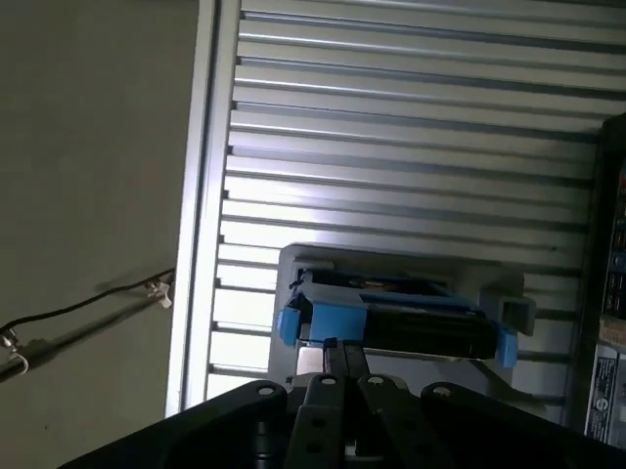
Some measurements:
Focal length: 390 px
closer one? the point at 300,362 / the point at 59,382
=> The point at 300,362.
closer one? the point at 570,362 / the point at 105,338
=> The point at 570,362.
camera to the point at 569,20 distance pls
Measure in centimeters. Round it. Say it as you would aloud.
=> Thirty-three centimetres.
If I'm looking through this camera, how far away is the point at 344,62 in centimeters? Round it. Say it as you would aloud.
=> Thirty-four centimetres.
How far is the point at 433,24 from me, looking through this camera in centimeters? Round it. Say it as you would aloud.
=> Thirty-four centimetres.
